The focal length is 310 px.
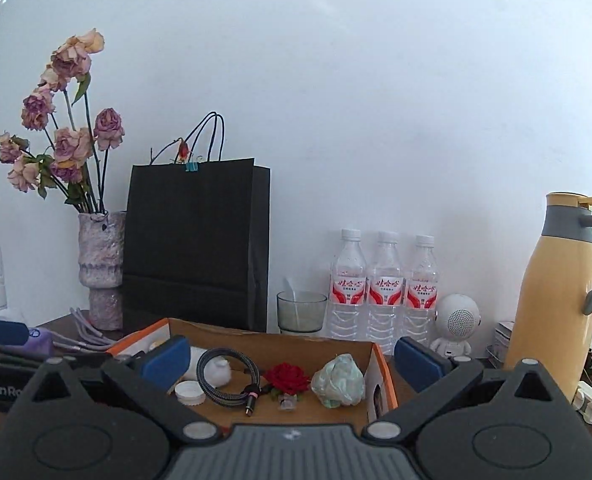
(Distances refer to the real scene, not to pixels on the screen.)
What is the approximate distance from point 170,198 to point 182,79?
30.0 centimetres

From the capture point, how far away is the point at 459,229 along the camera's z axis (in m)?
0.514

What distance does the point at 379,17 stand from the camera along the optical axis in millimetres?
512

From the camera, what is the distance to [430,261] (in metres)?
0.495

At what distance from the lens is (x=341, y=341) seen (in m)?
0.425

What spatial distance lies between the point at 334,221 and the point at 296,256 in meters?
0.093

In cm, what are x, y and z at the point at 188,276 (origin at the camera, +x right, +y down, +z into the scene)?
(-17.3, 5.7, 48.5)

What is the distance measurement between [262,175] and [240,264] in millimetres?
146

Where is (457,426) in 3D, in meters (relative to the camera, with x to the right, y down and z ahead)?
(0.034, 0.038, 0.050)

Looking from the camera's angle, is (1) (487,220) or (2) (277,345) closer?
(2) (277,345)

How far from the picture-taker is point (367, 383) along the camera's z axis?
0.397 meters

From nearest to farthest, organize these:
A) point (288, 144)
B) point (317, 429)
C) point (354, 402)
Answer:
point (317, 429) → point (354, 402) → point (288, 144)

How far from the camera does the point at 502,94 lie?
479 millimetres

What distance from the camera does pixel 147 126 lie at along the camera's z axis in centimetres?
60.8

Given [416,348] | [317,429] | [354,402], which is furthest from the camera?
[354,402]

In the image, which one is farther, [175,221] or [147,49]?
[147,49]

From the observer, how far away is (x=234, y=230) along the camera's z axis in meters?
0.465

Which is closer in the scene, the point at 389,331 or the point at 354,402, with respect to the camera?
the point at 354,402

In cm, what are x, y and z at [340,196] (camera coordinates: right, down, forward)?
(7.8, -7.7, 54.8)

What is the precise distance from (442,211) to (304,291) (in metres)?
0.291

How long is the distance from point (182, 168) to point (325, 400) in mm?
420

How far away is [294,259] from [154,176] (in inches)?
11.54

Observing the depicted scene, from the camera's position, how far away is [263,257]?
0.533 m
